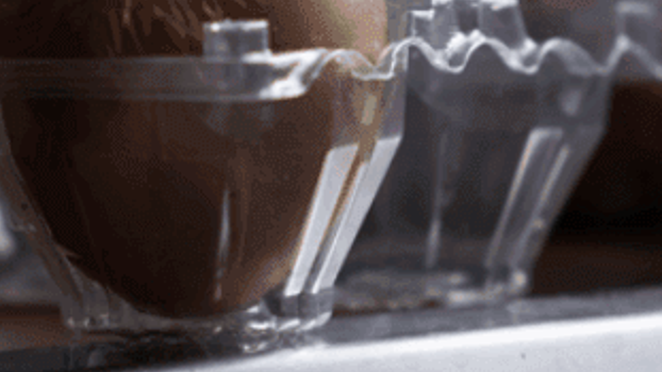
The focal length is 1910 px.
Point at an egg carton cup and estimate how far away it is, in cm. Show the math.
Pixel: (196, 179)
Edge pixels: (5, 192), (384, 171)
Apparent size = sqrt((384 - 5)^2 + (192 - 171)^2) = 380 px
Actual size: about 4.1 cm
Distance = focal length * actual size / apparent size = 1910 * 4.1 / 380 = 20.6 cm
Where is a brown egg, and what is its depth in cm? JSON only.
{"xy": [150, 3], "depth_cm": 20.1}
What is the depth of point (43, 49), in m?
0.203
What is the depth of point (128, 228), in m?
0.203
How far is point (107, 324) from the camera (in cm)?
21.1
